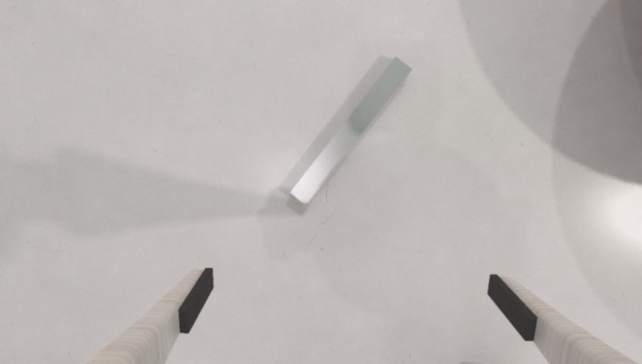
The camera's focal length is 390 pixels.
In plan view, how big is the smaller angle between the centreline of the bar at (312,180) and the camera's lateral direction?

52°

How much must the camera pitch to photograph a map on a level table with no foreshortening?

6°

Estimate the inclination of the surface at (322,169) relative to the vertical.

90°

